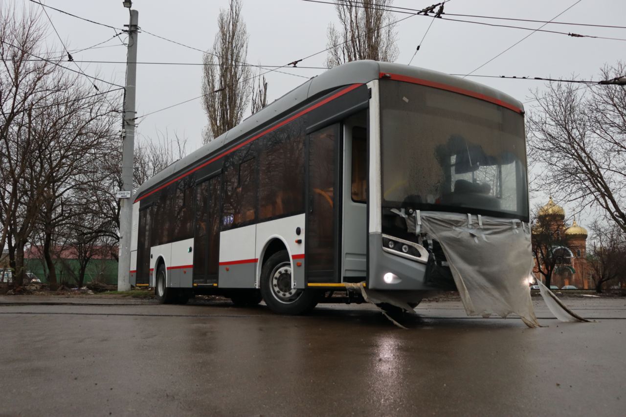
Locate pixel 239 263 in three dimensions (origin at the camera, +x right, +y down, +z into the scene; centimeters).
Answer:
(-123, 92, 998)

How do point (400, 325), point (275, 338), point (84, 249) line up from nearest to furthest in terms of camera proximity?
point (275, 338), point (400, 325), point (84, 249)

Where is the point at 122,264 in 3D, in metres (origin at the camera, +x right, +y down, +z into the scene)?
(-5.82, 1.72, 18.14)

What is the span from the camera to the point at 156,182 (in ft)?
50.3

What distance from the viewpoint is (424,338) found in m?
5.93

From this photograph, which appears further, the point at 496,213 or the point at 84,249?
the point at 84,249

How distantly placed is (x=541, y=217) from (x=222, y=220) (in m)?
42.5

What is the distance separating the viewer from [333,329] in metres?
6.87

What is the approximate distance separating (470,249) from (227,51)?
24388mm

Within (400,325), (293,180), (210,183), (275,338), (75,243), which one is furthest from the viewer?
(75,243)

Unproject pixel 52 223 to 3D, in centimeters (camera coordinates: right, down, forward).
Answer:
(-1228, 71, 2802)

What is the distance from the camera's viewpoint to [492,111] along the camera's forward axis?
7938mm

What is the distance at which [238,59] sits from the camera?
29312mm

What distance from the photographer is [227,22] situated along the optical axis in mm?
29688

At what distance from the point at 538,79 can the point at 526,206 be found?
7.63 m

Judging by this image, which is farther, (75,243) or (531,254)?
(75,243)

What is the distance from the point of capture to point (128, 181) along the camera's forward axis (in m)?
18.4

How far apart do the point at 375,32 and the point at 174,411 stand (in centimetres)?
2392

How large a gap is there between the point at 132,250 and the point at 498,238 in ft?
40.9

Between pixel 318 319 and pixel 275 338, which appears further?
pixel 318 319

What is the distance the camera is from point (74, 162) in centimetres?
2145

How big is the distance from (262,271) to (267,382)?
17.7 feet

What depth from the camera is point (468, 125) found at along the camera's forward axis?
25.0 feet
